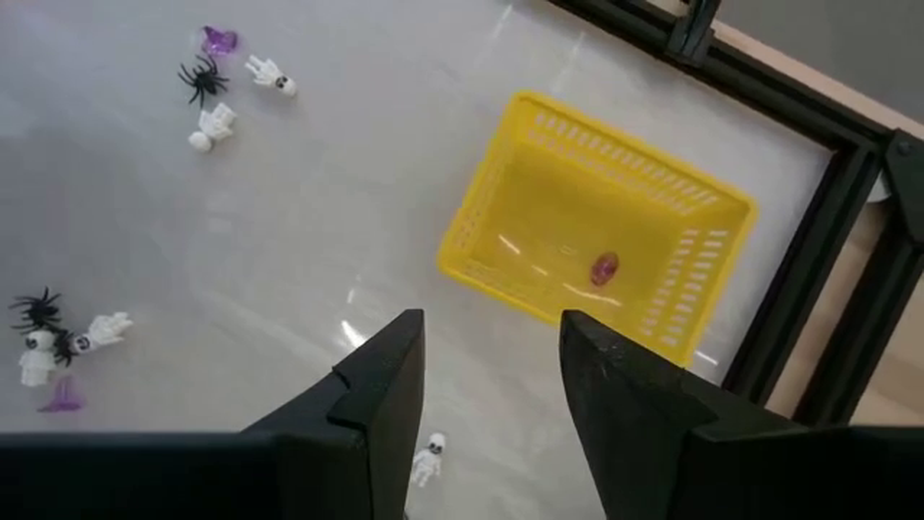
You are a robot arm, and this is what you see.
If you push the black spider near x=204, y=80 sideways from its left side, as seen from the camera, does it move away from the gripper or toward the gripper? Toward the gripper.
If the camera turned toward the black spider and badly overshot, from which edge of the view would the black spider leave, left or right? Right.
